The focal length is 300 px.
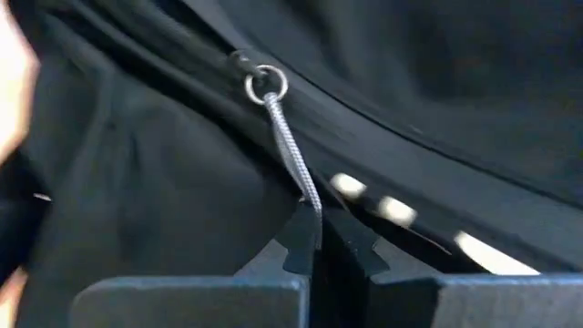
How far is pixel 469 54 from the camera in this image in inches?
5.51

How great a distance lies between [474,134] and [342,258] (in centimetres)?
9.8

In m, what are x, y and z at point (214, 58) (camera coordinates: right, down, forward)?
(-0.035, -0.049, 0.135)

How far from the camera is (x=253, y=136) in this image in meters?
0.136

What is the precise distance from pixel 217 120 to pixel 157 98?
3.3 cm

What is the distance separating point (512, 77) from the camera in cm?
13.8

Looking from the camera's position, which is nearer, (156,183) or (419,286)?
(419,286)

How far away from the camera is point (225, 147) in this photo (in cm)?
14.0

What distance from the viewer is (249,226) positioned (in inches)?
5.34

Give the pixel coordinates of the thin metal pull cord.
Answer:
[291,145]

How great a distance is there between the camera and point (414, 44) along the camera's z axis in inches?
5.64

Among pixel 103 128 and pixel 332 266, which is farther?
pixel 103 128

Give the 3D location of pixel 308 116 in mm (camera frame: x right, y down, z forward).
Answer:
(7, -21, 128)

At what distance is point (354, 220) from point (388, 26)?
106mm

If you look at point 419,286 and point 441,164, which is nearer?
point 419,286

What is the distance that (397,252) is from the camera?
0.067 metres

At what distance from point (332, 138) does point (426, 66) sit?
6.3cm

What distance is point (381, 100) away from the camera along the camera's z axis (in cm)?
13.8

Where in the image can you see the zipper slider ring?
[265,84]
